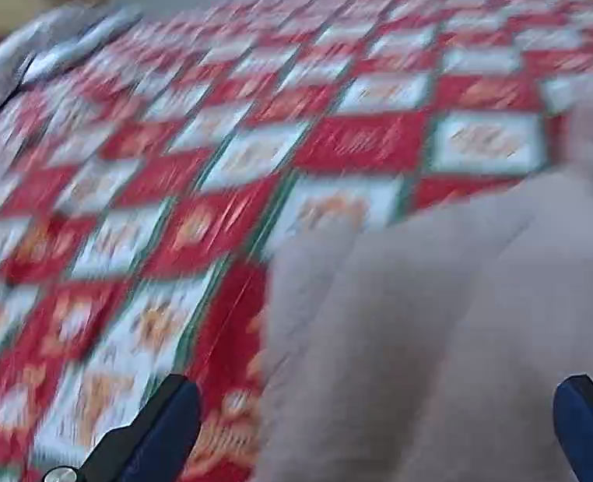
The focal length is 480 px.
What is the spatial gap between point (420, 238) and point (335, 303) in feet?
0.18

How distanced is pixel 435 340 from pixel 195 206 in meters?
0.23

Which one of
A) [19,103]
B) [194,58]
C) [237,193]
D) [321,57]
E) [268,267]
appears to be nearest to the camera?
[268,267]

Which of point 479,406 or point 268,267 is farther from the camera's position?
point 268,267

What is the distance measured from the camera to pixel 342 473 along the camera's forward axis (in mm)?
148

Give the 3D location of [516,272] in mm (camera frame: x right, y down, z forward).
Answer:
(98, 15, 199)

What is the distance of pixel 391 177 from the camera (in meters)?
0.32

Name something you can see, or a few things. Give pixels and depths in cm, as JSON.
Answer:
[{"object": "bed", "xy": [153, 209], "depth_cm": 38.3}]

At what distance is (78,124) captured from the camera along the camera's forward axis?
0.64 m

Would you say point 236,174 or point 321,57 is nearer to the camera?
point 236,174

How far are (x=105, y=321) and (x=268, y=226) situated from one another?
4.90 inches

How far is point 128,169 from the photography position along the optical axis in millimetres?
462

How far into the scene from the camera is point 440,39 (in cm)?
54.8

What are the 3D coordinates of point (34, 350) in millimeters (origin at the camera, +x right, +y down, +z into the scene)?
(-181, 72, 284)

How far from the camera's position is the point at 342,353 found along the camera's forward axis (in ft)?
0.61

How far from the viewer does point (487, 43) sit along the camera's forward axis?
511mm

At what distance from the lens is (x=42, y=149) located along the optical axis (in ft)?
1.99

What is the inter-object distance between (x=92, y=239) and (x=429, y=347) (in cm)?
30.0
